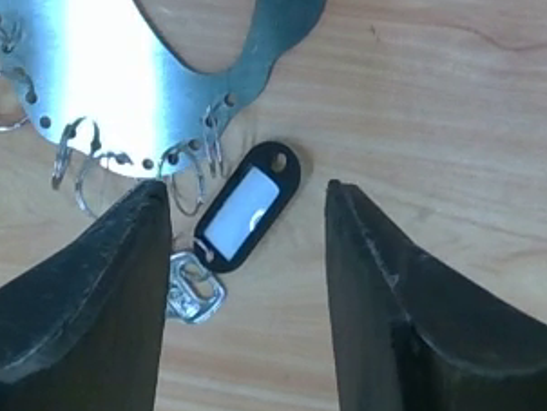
the black tag @ (249,203) - width ... 20 millimeters
longest extent of the black tag @ (249,203) ... 47 millimeters
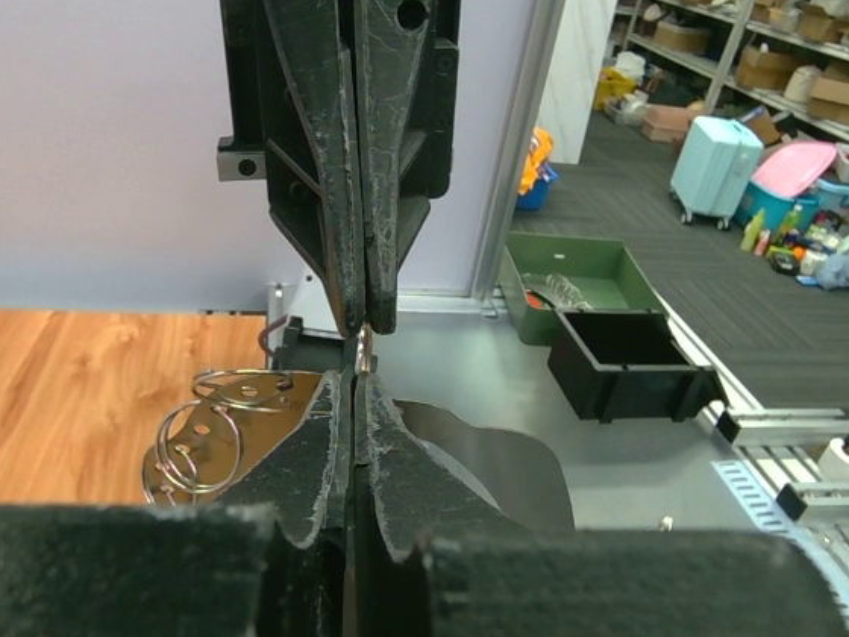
the black bin @ (625,373) - width ... 169 millimeters
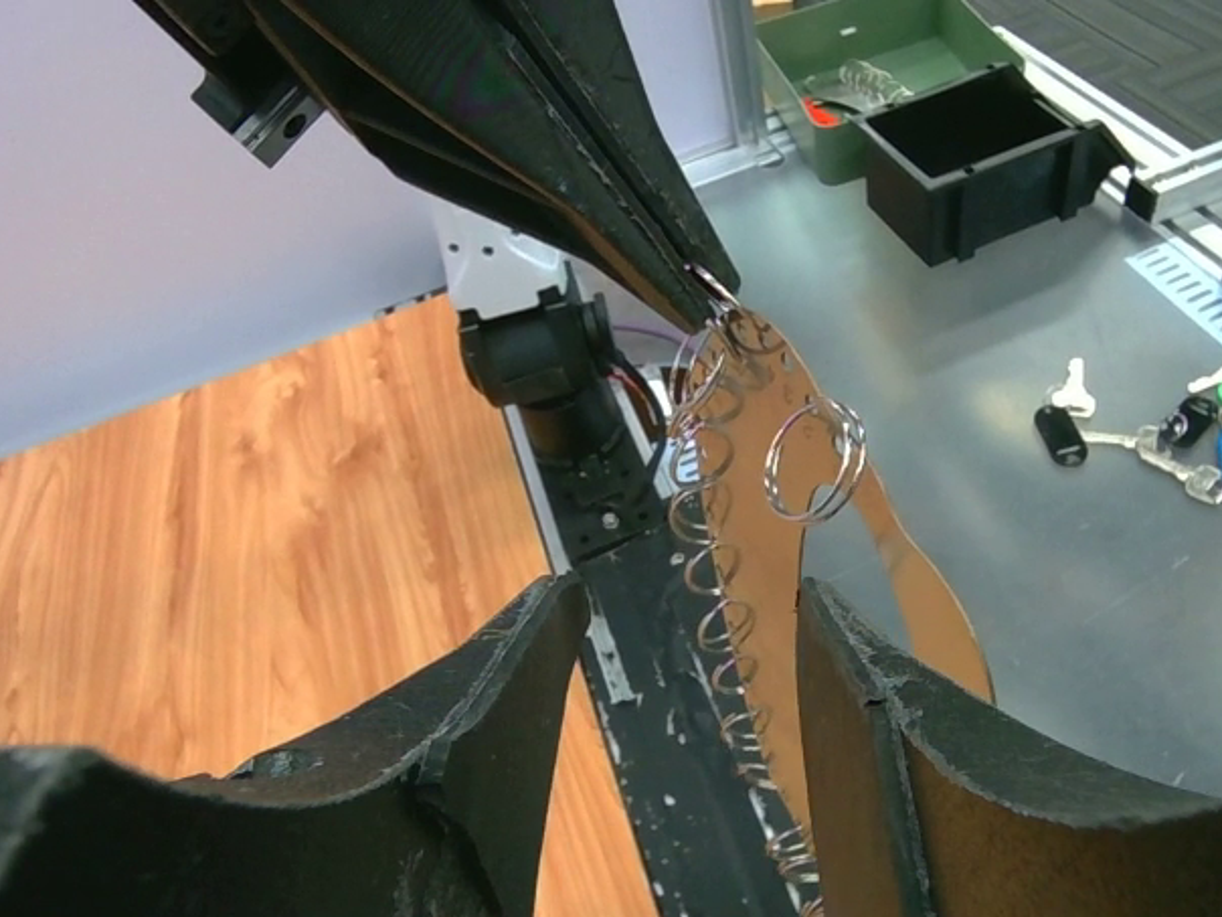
the black box @ (990,162) - width ... 170 millimeters
